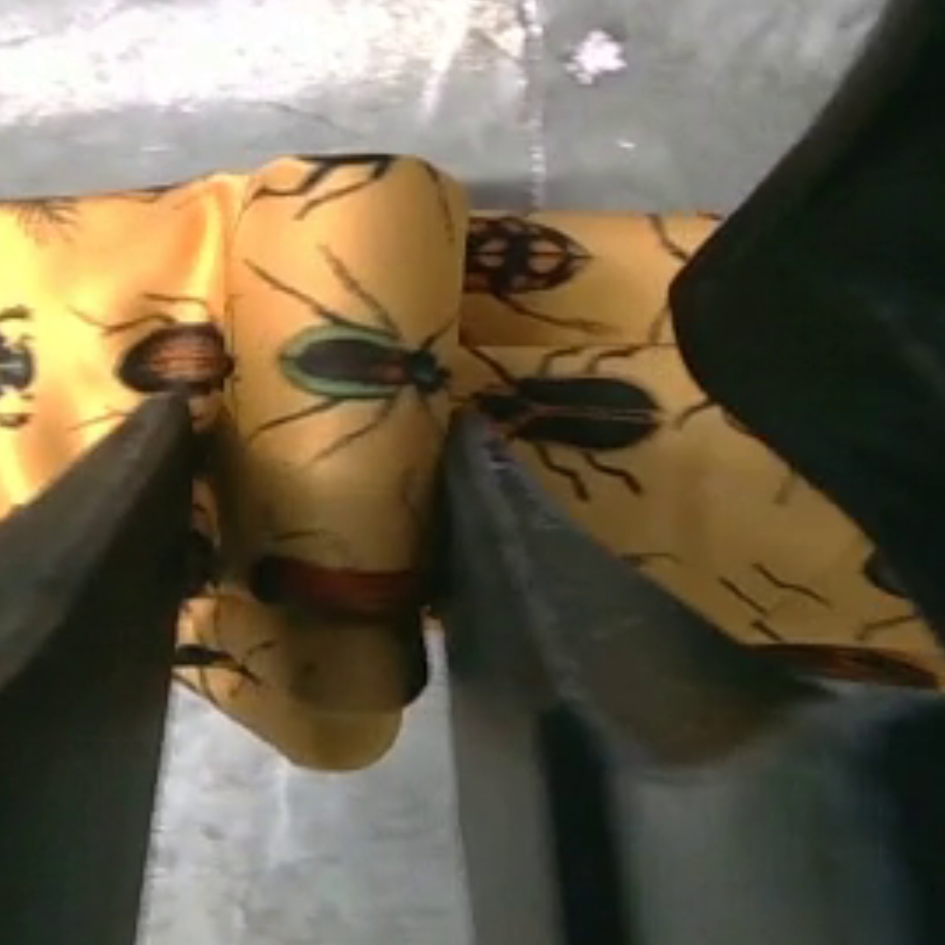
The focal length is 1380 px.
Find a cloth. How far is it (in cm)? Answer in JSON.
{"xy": [323, 299], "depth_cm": 12.9}
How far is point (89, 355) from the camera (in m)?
0.15
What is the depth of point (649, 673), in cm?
7.8
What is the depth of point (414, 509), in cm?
13.0
